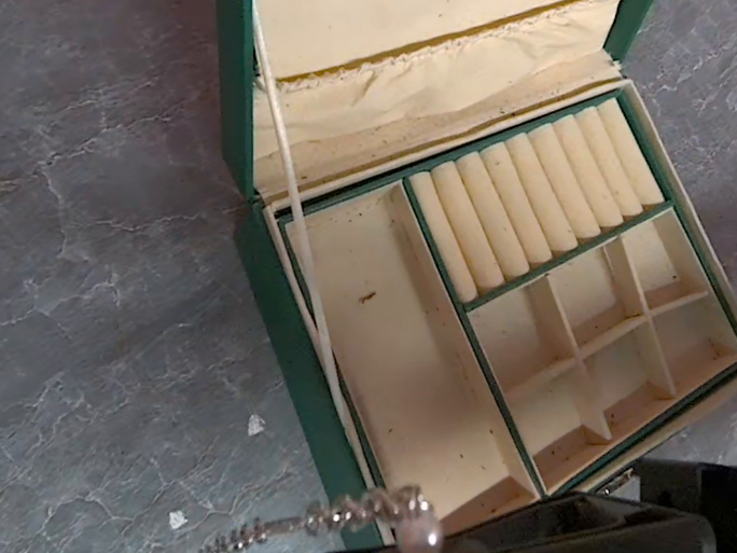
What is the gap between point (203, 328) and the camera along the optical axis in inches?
14.24

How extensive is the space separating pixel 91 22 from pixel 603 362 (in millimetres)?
309

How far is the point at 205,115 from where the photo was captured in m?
0.382

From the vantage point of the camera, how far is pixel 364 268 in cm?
34.6

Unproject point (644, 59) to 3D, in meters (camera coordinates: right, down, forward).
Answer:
(0.196, -0.144, 0.484)

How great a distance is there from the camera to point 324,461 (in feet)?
1.141

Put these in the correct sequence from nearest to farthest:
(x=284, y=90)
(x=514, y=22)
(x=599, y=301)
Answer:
1. (x=284, y=90)
2. (x=514, y=22)
3. (x=599, y=301)

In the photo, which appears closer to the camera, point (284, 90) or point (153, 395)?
point (284, 90)

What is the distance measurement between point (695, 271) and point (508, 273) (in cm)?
11.8

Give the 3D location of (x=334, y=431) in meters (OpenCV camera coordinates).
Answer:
(-0.013, 0.060, 0.323)

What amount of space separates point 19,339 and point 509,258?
22.4 centimetres

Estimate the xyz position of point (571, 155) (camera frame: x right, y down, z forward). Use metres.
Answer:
(0.111, -0.062, 0.381)

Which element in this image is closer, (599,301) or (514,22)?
(514,22)

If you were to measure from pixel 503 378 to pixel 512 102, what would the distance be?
13.3 cm

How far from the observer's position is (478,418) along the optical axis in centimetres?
34.9

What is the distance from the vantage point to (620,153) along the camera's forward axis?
1.280 feet

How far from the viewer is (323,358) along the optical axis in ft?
1.027

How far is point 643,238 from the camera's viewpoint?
15.46 inches

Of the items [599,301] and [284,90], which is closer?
[284,90]

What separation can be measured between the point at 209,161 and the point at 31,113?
3.33 inches

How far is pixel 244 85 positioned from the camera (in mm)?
272

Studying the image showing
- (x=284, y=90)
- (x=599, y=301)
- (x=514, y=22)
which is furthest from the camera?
(x=599, y=301)

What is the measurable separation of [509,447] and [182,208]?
0.625 feet
